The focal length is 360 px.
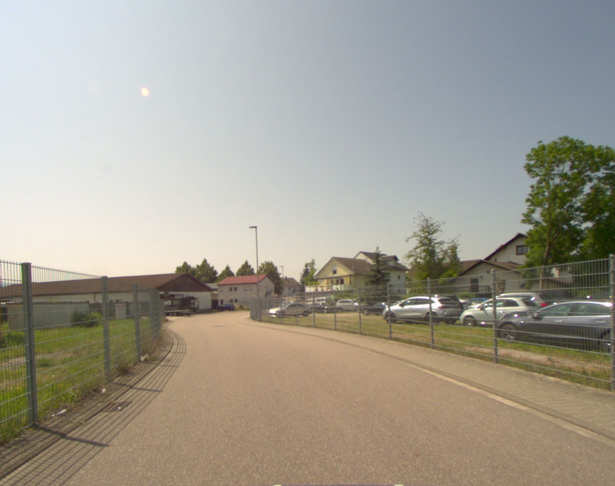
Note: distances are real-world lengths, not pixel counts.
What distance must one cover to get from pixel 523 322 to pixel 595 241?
3700cm

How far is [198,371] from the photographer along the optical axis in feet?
27.2

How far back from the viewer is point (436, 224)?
46.4 m

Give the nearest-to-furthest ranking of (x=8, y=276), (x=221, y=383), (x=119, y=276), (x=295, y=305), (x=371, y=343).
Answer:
(x=8, y=276) → (x=221, y=383) → (x=371, y=343) → (x=295, y=305) → (x=119, y=276)

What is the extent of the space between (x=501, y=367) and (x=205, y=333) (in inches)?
583

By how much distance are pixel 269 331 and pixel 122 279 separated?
50.1 m

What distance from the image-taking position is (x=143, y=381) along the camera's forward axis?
279 inches

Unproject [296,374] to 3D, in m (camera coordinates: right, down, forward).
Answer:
(-0.27, 2.98, 7.81)

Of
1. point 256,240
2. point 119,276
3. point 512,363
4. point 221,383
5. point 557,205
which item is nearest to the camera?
point 221,383

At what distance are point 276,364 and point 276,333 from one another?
9.01 meters

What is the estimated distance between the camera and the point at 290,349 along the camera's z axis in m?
11.9

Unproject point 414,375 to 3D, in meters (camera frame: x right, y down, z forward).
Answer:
(2.24, 2.83, 7.50)

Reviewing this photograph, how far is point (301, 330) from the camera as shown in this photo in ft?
63.7

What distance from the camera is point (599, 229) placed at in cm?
3559

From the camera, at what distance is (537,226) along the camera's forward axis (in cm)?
3777

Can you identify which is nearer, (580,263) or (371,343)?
(371,343)

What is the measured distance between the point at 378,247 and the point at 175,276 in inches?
1263

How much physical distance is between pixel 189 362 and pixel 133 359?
1684 millimetres

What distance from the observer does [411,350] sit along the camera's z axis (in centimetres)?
1094

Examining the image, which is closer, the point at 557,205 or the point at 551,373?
the point at 551,373

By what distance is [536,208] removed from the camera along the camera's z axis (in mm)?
38372

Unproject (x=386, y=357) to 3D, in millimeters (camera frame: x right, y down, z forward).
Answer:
(2143, 3185, 9760)
